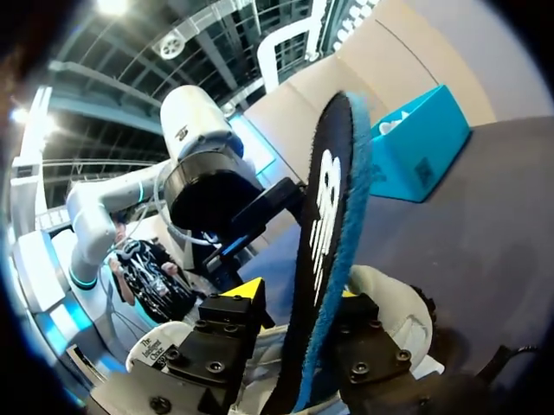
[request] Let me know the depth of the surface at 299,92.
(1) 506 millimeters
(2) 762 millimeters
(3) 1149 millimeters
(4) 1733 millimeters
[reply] (4)
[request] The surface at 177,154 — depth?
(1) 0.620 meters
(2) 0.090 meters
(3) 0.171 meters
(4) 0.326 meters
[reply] (3)
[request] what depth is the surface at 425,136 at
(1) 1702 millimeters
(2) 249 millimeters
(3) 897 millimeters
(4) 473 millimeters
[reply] (2)
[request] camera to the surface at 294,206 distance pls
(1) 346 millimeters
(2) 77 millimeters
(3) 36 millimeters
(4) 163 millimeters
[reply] (4)
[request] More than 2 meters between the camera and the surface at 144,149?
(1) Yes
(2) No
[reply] (1)
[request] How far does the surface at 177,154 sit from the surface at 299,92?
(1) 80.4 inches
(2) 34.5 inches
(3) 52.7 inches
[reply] (1)
